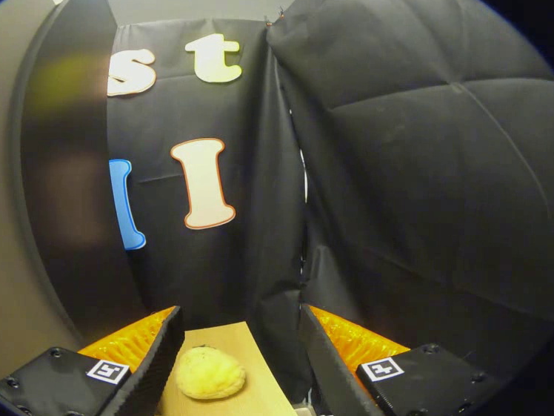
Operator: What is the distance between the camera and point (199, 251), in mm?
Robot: 713 mm
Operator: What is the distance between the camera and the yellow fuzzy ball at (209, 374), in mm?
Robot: 379 mm
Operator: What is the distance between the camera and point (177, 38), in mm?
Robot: 614 mm
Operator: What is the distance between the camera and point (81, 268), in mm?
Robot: 236 mm
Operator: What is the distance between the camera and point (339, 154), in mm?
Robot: 563 mm
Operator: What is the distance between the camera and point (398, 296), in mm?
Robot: 455 mm
